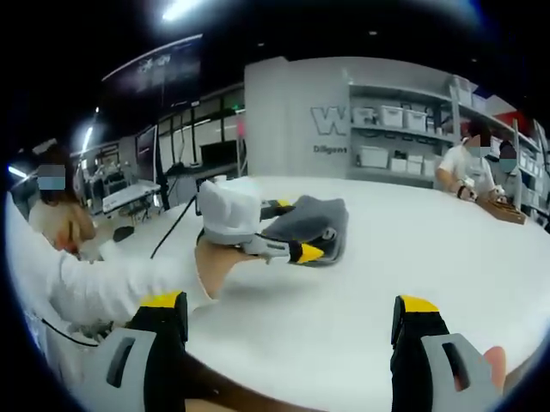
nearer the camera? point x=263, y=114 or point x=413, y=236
point x=413, y=236

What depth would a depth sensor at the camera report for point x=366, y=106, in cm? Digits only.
217.7

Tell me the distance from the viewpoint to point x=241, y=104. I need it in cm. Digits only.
310.5

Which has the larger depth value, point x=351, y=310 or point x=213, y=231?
point x=351, y=310

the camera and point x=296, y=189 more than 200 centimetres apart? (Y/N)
N

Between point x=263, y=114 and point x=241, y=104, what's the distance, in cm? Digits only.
89.9

